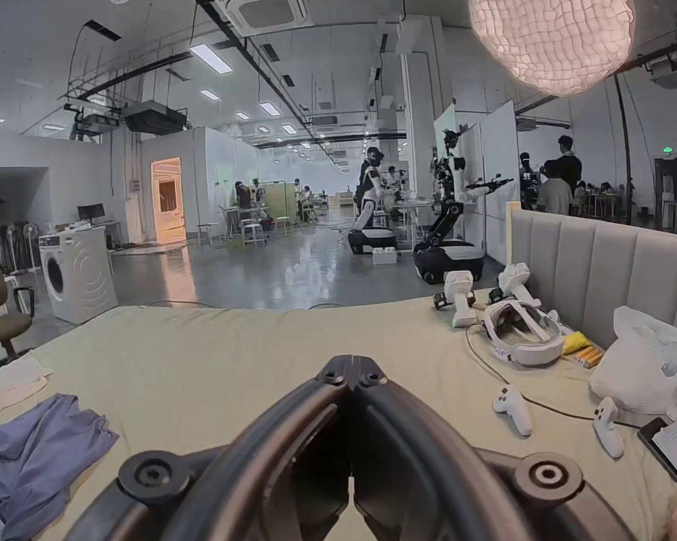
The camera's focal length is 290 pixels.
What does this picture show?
It shows a black gripper over a bed-like surface with a cream cover, in a large indoor workspace with robots and people in the background.
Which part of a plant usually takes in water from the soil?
The roots usually take in water from the soil.
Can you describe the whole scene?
A dark gripper reaches over a cream-covered surface with a grey padded headboard, where a white headset, white controllers, a plastic bag and some crumpled cloth are lying. Beyond it is a big open room with a shiny grey floor, a white front-loading washing machine on the left and robots on black bases near the middle. People and tables can be seen further back, and a large glowing round lamp hangs at the top right.
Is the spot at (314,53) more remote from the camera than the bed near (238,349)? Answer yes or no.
yes
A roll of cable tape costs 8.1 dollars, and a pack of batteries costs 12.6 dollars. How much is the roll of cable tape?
The roll of cable tape costs 8.1 dollars.
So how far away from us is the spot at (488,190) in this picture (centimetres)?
237 cm or so.
